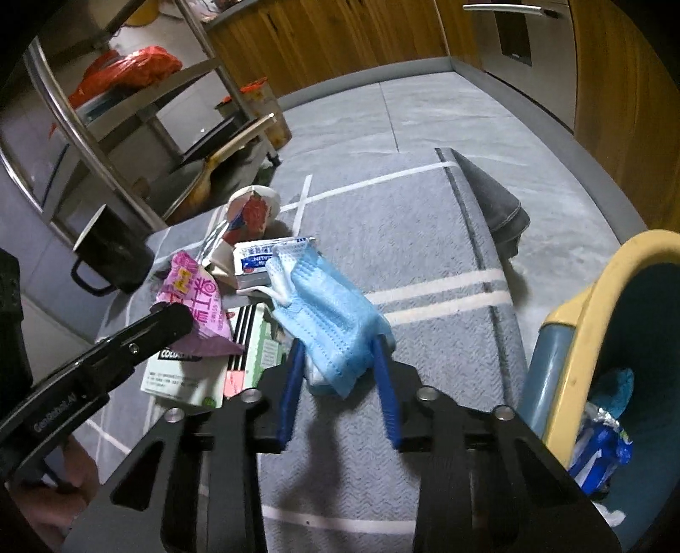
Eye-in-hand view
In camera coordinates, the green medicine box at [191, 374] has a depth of 14.7cm.
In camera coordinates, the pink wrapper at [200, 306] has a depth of 13.4cm.
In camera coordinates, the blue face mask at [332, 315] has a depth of 11.9cm.
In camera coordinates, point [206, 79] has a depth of 88.6cm.
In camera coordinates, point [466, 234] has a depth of 15.1cm.
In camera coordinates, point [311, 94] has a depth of 121.1cm.
